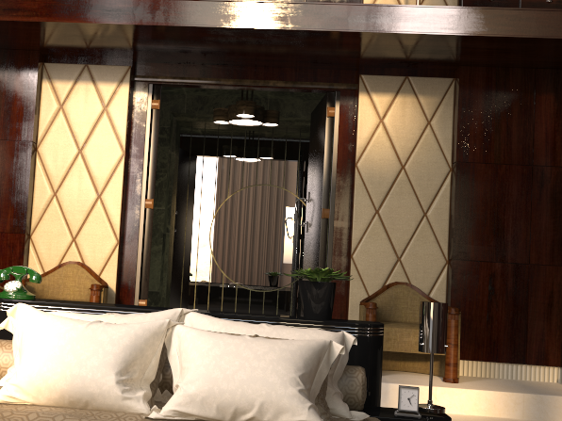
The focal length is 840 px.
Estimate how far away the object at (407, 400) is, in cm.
286.8
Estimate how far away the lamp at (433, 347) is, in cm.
299.1
